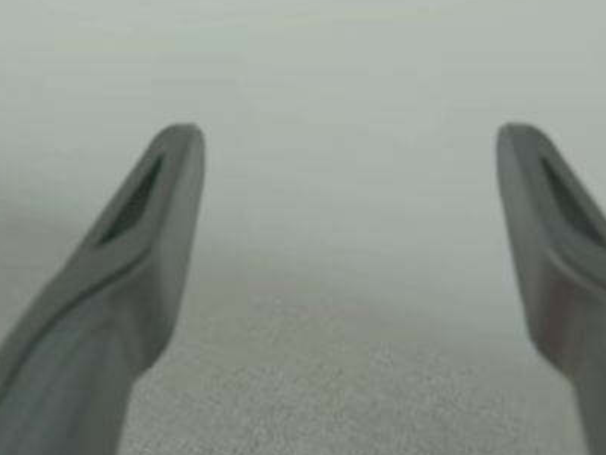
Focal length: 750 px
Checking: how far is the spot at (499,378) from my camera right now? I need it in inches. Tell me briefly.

The camera sees the spot at (499,378) at a depth of 17 in.

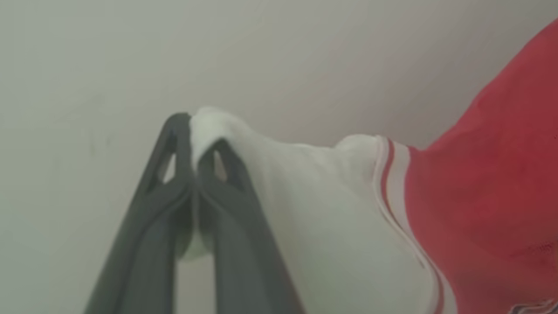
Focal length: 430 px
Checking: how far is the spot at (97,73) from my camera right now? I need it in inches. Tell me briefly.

The camera sees the spot at (97,73) at a depth of 11 in.

